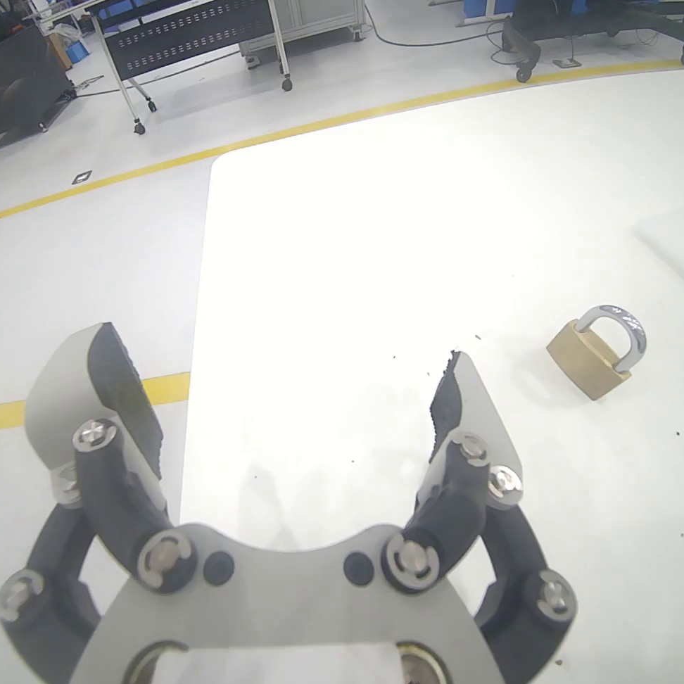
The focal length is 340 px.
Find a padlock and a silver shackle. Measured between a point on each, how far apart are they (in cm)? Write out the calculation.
Padlock: at (584, 357), depth ≈ 19.8 cm
Silver shackle: at (634, 328), depth ≈ 16.2 cm
Gap across the image ≈ 1.6 cm
Depth gap = 19.8 − 16.2 = 3.6 cm
Total distance = √(gap across the image² + depth gap²) = √(1.6² + 3.6²) = 3.9 cm
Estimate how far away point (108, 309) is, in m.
1.316
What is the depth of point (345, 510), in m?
0.200
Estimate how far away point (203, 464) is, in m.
0.229
